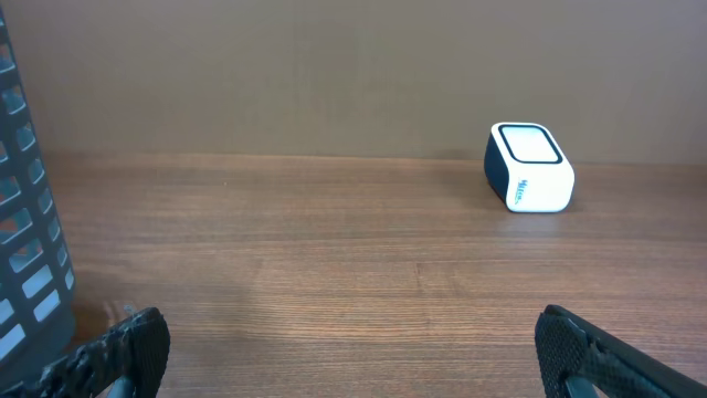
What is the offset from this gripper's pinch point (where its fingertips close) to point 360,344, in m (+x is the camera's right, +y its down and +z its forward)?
(0.006, 0.086, 0.202)

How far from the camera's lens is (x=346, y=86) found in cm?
57.1

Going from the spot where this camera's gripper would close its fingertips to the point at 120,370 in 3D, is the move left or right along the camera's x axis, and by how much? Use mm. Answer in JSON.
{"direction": "left", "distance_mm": 49}

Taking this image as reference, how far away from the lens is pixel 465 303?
1.119ft

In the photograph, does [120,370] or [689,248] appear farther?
[689,248]

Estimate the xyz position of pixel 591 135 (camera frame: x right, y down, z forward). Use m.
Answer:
(0.413, -0.113, 0.620)

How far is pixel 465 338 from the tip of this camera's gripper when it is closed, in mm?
246

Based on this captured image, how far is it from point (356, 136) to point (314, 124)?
74mm

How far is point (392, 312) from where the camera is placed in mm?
329

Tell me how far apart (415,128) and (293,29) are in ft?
0.815

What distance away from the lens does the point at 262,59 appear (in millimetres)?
547

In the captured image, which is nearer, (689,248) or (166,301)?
(166,301)

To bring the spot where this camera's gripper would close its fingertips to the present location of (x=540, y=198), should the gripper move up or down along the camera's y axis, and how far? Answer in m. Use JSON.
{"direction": "up", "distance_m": 0.036}

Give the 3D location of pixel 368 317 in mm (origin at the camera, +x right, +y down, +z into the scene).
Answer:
(12, 106, 323)

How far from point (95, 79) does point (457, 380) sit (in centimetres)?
65.3

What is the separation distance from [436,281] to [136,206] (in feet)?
1.309

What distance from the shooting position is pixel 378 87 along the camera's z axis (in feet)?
1.880

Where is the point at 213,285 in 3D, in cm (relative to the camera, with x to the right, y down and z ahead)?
(-13.9, 8.4, 35.1)

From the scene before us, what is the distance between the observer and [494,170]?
0.515 metres

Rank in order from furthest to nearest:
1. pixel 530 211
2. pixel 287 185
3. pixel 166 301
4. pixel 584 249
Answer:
1. pixel 287 185
2. pixel 530 211
3. pixel 584 249
4. pixel 166 301

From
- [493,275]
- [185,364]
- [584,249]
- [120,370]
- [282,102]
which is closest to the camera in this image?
[120,370]

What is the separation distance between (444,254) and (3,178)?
372 mm

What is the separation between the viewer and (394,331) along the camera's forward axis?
12.21 inches

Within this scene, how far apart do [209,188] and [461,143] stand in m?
0.419

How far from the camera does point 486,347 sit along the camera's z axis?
11.74 inches

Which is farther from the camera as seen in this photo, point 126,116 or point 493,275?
point 126,116

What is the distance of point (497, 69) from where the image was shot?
1.843ft
